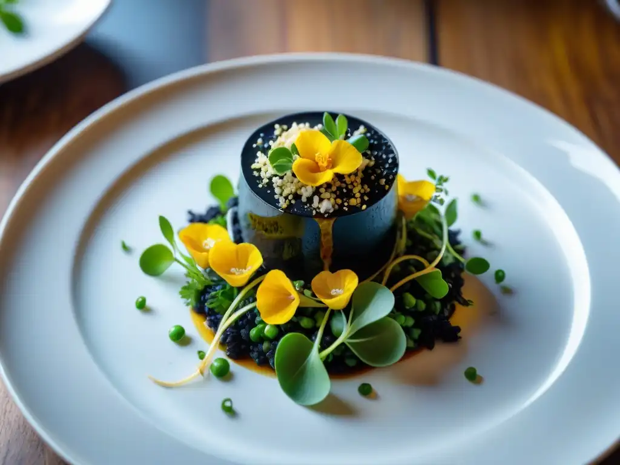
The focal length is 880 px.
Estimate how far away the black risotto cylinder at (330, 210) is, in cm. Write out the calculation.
Opposite edges: (306, 111), (306, 281)
Actual size ≈ 7.6 cm
Size in pixels = 281 − 111 = 170 px
Depth = focal length × actual size ÷ size in pixels = 880 × 7.6 ÷ 170 = 39.3 cm
